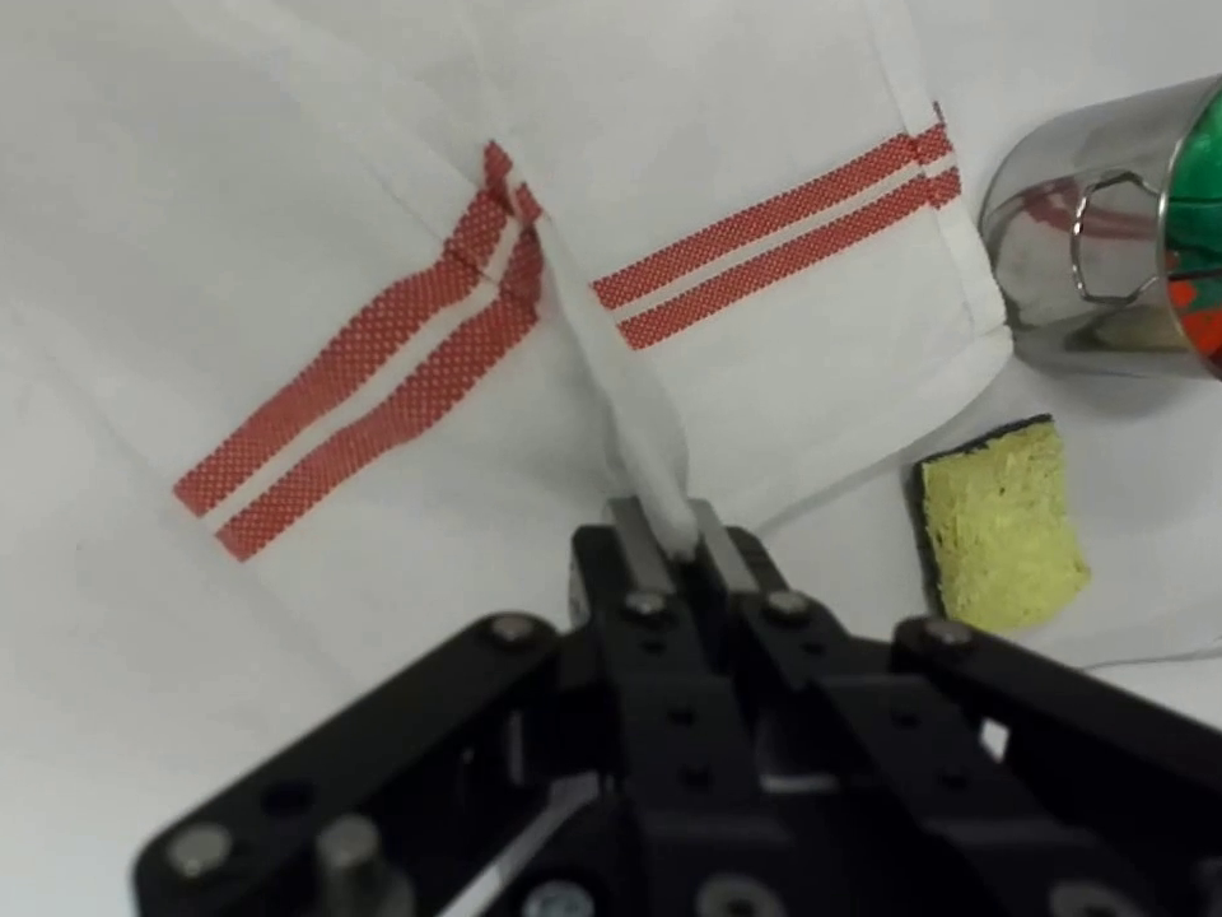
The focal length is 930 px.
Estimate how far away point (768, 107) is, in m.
0.287
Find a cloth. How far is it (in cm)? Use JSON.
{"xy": [777, 422], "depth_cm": 30.3}
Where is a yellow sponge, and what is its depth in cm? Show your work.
Position in the image: (1004, 527)
Edge pixels: (977, 437), (1018, 632)
Apparent size = sqrt((1018 - 977)^2 + (632 - 437)^2) = 199 px
Actual size ≈ 7.0 cm
Distance = focal length * actual size / apparent size = 930 * 7.0 / 199 = 32.7 cm
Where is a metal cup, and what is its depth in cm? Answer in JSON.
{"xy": [1064, 250], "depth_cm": 29.0}
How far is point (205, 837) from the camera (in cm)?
8.5
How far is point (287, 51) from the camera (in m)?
0.249
